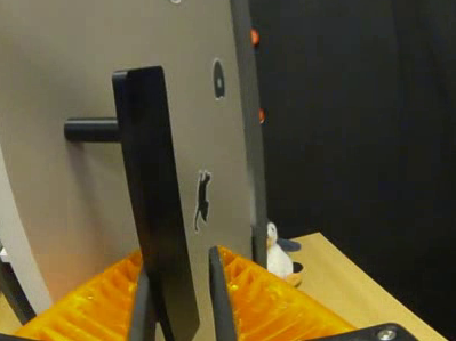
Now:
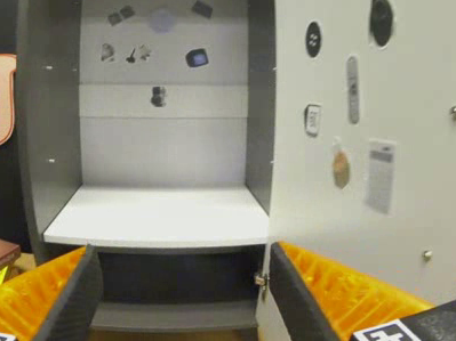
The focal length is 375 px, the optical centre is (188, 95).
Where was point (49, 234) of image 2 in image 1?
[4, 250]
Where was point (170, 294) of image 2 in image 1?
hidden
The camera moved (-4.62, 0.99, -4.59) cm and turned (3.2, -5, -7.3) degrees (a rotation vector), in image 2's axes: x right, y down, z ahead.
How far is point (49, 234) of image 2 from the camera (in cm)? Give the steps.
Same point in image 1: (4, 250)
Lens distortion: too large to triangulate
Depth ≈ 45.2 cm
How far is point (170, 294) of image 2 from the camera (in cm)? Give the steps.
Same point in image 1: hidden, so can't triangulate
Depth ≈ 56.1 cm
